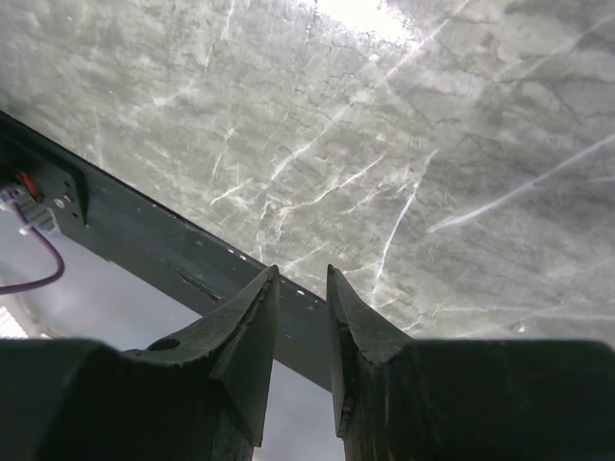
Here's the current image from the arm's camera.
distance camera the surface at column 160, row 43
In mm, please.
roughly 208 mm
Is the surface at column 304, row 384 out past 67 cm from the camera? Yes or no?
no
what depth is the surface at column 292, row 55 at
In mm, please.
roughly 179 mm
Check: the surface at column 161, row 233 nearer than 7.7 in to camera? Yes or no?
no
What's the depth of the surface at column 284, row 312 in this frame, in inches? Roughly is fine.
roughly 12 in
